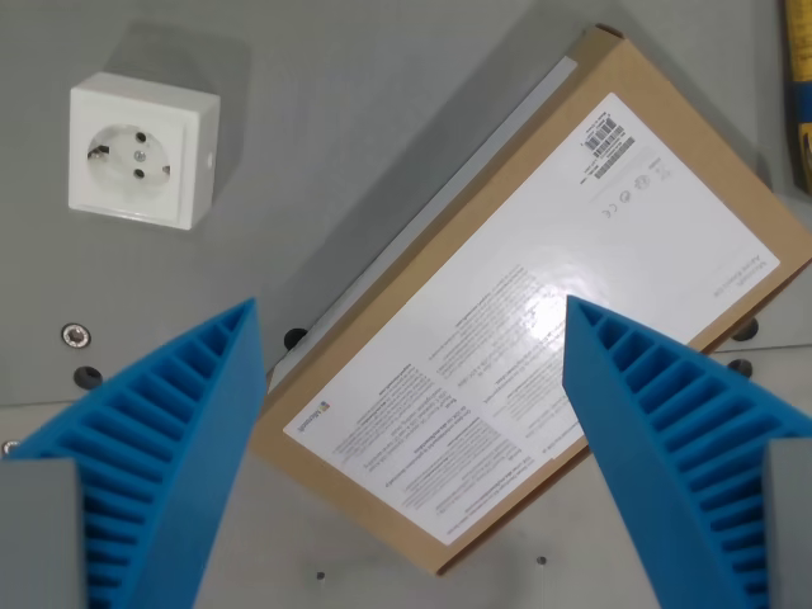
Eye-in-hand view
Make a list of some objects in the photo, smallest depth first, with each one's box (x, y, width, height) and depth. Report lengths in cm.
1. brown cardboard box: [251, 28, 561, 545], 35.2 cm
2. white power socket: [69, 72, 150, 158], 39.3 cm

